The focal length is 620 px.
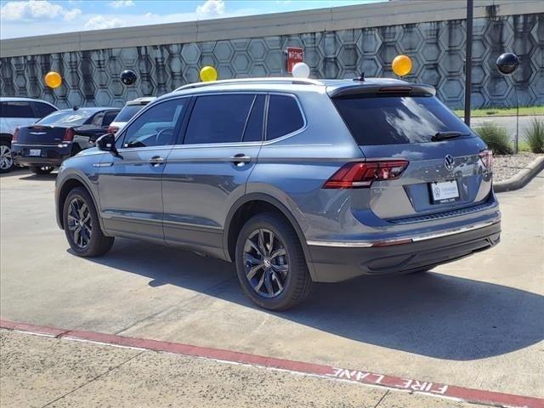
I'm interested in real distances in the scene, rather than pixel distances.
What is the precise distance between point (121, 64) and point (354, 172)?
3805 cm

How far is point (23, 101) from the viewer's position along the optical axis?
654 inches

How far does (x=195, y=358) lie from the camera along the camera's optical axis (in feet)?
13.6

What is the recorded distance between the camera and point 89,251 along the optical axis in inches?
269

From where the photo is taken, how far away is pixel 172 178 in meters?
5.57

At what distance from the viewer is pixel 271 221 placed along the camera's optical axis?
4758 mm

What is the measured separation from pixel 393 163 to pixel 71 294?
324 cm

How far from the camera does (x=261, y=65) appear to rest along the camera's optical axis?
36531mm

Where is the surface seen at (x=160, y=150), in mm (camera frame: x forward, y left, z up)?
(5812, 1048, 498)

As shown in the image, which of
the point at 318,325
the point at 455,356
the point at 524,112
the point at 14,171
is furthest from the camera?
the point at 524,112

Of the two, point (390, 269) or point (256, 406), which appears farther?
point (390, 269)

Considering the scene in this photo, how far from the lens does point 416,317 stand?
4684mm

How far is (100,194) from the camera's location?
648 cm

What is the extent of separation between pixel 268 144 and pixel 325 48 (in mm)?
31438

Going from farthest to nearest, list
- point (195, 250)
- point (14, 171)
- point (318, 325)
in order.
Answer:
point (14, 171) > point (195, 250) > point (318, 325)

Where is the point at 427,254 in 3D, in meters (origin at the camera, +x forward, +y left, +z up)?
(4.36, -1.09, -0.36)

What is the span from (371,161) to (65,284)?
3.40 m

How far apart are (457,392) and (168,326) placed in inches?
88.6

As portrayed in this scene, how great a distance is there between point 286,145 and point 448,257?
145cm

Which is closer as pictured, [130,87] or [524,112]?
[524,112]

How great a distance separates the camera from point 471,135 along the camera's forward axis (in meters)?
4.95

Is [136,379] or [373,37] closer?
[136,379]

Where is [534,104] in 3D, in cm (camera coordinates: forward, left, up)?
(3130, -1324, 500)
